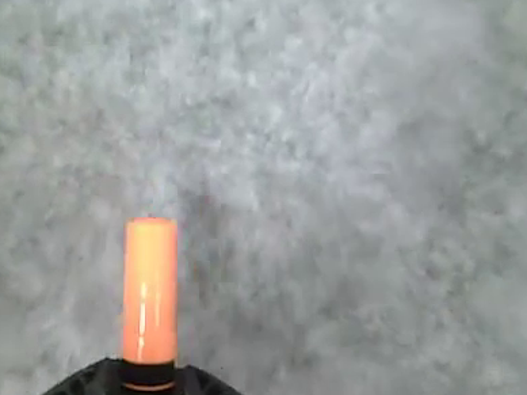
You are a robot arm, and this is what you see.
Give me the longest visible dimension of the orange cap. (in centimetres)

3

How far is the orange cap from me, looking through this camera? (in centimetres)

11

